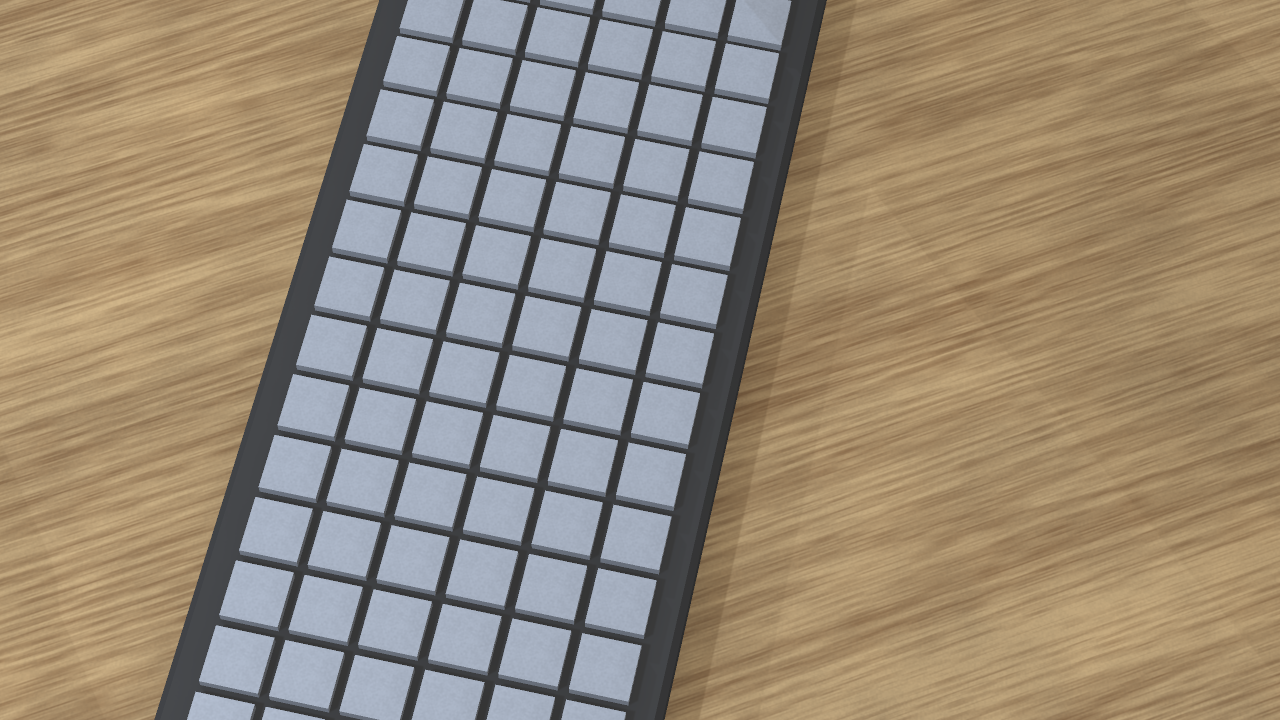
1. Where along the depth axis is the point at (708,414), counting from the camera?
76.9 centimetres
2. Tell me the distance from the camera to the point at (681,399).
76.8 centimetres
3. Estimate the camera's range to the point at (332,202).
79.8 centimetres
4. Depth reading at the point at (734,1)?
83.1 centimetres
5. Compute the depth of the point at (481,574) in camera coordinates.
74.4 centimetres
